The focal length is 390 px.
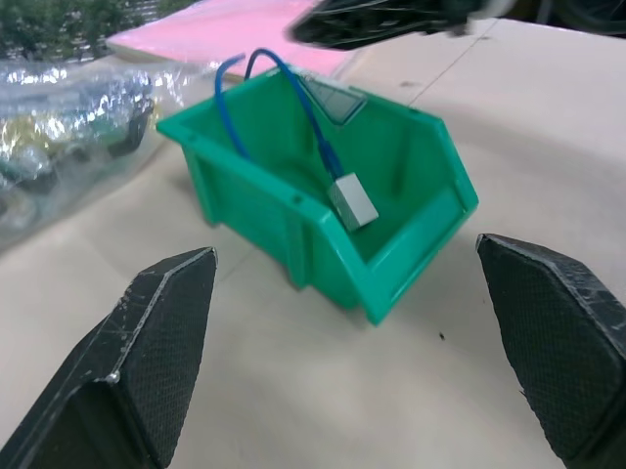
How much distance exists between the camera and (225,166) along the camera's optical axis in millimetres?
194

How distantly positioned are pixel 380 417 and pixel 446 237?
0.333 ft

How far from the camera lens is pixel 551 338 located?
0.232 ft

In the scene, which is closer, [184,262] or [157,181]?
[184,262]

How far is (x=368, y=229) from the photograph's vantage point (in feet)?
0.819

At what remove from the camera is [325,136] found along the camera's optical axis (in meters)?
0.263

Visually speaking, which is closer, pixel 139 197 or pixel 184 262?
pixel 184 262

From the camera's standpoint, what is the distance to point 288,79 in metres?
0.257

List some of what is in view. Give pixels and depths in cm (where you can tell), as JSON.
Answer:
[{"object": "white coupler", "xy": [351, 203], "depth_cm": 23.6}, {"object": "blue cable", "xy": [304, 101]}]

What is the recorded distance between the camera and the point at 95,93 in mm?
259

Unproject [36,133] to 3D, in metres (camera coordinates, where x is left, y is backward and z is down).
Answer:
(0.165, -0.227, -0.061)

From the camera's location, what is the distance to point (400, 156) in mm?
236

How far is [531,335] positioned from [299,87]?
220mm

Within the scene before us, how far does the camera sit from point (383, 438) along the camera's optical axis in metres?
0.169

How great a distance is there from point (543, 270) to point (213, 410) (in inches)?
5.97

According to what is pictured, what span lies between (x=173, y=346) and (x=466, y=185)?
0.197 meters

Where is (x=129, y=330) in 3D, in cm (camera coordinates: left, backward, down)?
(3.0, -6.2, 1.5)
